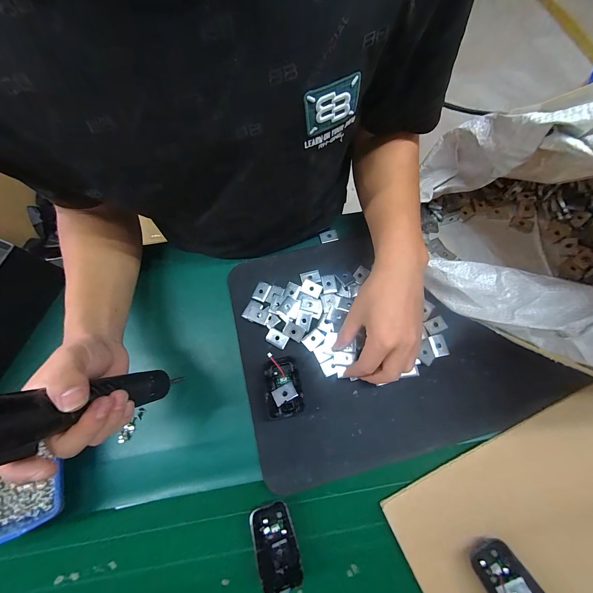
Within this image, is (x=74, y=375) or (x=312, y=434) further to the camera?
(x=312, y=434)

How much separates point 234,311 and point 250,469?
0.648ft

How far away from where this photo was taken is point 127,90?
0.547 feet

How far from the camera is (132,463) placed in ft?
1.031

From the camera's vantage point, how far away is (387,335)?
10.12 inches

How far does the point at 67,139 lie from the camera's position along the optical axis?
0.194 meters

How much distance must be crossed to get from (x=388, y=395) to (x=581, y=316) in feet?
0.673

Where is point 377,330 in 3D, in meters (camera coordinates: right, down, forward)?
(0.082, 0.034, 0.260)

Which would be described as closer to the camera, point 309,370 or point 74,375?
point 74,375

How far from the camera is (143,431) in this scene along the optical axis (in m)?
0.329

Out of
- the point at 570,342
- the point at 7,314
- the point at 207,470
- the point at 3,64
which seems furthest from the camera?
the point at 7,314

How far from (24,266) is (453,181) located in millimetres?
703

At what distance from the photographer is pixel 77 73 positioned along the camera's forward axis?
158 mm

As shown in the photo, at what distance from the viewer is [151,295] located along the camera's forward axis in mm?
388

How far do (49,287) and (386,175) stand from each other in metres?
0.601

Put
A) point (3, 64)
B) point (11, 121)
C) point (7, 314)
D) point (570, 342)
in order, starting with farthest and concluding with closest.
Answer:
point (7, 314) > point (570, 342) > point (11, 121) > point (3, 64)

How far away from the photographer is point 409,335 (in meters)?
0.258

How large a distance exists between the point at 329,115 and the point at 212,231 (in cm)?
18.3

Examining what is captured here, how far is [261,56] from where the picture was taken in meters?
0.161

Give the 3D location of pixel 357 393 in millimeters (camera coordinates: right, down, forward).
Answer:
(78, 124, 328)

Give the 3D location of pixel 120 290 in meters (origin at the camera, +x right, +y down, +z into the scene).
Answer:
(-0.216, -0.007, 0.315)

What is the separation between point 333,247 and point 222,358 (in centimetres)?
23.4

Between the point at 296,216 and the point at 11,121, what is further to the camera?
the point at 296,216
